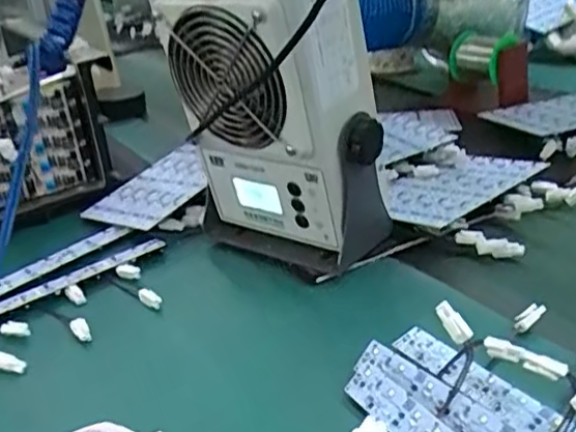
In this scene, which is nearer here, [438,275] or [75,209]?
[438,275]

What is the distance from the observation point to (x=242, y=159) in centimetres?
58.5

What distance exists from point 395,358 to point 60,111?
0.520m

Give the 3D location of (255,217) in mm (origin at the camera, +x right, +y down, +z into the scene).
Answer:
(-31, 1, 631)

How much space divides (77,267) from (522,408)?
1.353ft

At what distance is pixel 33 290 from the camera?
0.597 meters

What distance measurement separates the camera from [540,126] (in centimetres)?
83.0

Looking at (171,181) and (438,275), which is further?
(171,181)

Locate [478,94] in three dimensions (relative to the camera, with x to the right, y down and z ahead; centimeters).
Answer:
(28.0, -17.8, 97.7)

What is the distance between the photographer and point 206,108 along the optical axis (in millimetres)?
548

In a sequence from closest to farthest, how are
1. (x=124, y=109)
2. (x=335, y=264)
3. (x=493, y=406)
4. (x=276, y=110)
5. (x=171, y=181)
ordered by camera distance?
(x=493, y=406), (x=276, y=110), (x=335, y=264), (x=171, y=181), (x=124, y=109)

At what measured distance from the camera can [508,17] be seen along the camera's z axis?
1115 millimetres

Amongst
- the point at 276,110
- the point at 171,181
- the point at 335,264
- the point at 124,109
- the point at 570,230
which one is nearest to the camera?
the point at 276,110

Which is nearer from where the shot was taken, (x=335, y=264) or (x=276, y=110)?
(x=276, y=110)

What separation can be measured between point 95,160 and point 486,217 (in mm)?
441

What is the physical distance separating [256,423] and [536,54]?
0.944 meters

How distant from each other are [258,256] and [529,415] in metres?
0.310

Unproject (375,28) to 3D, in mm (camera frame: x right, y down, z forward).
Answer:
(131, -280, 994)

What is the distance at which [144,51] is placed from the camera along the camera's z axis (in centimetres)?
233.5

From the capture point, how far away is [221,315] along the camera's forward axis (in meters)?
0.576

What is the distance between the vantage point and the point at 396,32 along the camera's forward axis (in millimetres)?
1021

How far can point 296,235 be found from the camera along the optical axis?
1.952 ft

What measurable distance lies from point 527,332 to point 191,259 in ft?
1.059
